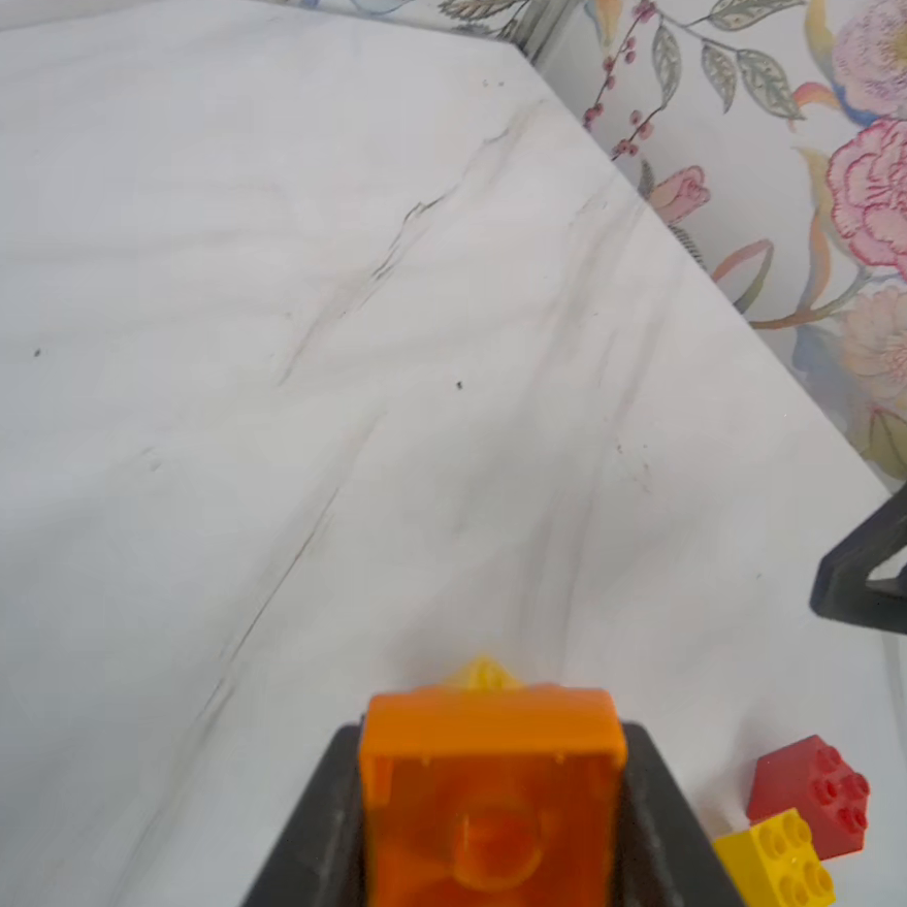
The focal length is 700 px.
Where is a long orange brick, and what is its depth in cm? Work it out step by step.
Pixel: (487, 851)
Edges: (363, 836), (616, 836)
Apparent size = 616 − 363 = 253 px
True size ≈ 2.8 cm
Depth = focal length × true size ÷ apparent size = 700 × 2.8 ÷ 253 = 7.7 cm
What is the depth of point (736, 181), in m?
0.703
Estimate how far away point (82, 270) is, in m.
0.321
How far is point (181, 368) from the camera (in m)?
0.316
